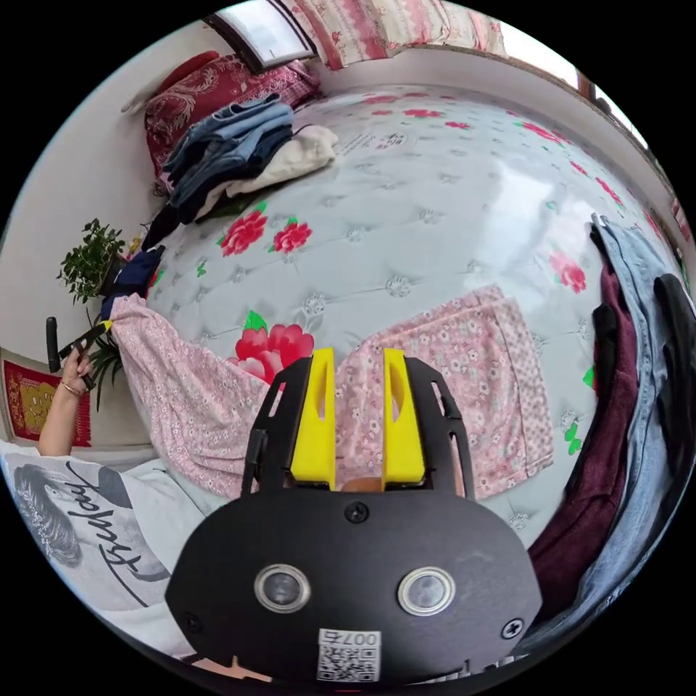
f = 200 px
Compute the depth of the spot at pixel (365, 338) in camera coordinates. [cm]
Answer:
~24.8cm.
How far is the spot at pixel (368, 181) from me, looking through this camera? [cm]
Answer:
~32.1cm.
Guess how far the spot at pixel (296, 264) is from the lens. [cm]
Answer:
~30.9cm.
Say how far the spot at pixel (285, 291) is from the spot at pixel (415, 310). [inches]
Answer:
~7.7in.
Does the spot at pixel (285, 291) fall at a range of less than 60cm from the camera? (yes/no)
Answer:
Yes.
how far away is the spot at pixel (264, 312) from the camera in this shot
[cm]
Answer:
~30.4cm.
